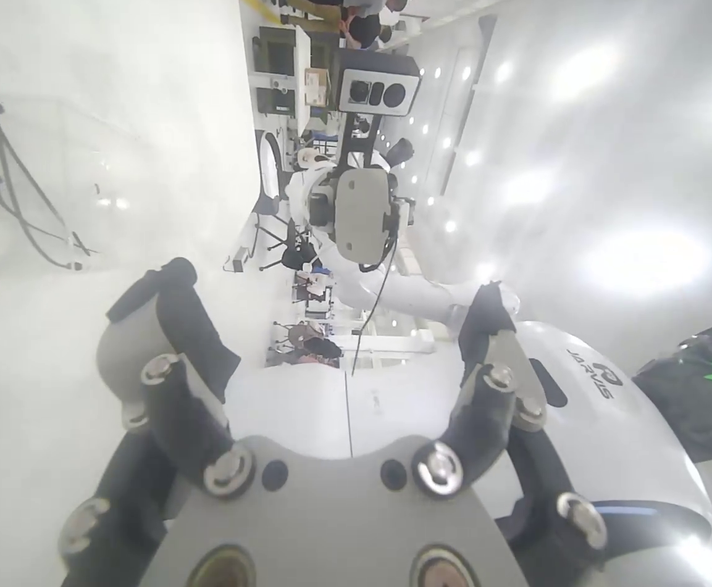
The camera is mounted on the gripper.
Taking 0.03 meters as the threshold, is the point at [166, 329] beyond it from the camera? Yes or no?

yes

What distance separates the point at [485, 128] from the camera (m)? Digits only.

4.782

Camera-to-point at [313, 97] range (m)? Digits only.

2.228

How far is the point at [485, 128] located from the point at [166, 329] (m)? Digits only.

5.996

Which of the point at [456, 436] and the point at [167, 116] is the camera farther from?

point at [167, 116]

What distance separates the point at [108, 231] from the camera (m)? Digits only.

0.216

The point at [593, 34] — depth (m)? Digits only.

3.445

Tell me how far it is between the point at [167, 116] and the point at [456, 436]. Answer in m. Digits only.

0.399

